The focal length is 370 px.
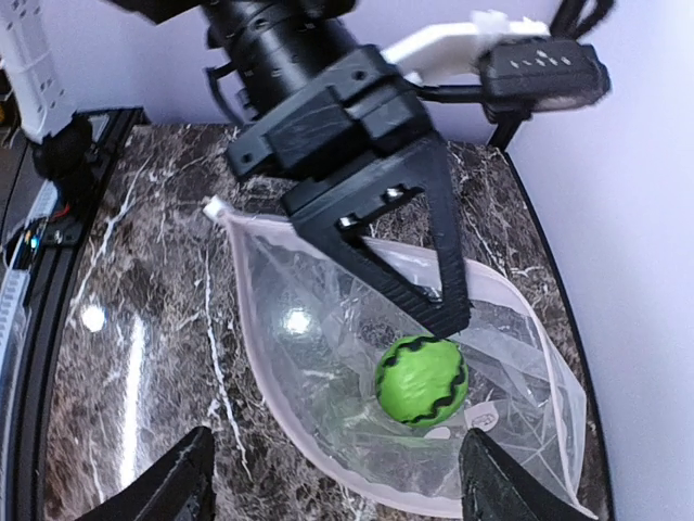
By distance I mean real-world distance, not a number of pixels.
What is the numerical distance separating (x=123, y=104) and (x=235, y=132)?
0.252 meters

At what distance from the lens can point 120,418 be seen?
1.089ft

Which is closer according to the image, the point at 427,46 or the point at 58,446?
the point at 427,46

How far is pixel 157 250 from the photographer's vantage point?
446 mm

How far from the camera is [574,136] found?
509 millimetres

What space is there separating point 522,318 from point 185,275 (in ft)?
1.303

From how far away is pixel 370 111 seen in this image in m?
0.105

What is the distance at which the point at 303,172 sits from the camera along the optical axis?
0.401 ft

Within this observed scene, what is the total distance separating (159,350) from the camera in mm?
381

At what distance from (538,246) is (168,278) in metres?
0.557

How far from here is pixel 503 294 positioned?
141 mm

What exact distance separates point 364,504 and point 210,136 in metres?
0.571

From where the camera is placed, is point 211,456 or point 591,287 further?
point 591,287

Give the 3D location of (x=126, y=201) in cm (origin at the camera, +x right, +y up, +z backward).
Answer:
(-30.7, 8.7, -47.8)

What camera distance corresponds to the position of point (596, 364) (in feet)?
1.481

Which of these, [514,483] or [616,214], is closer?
[514,483]

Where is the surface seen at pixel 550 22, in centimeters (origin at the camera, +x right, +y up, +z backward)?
(37.6, 42.0, -48.5)
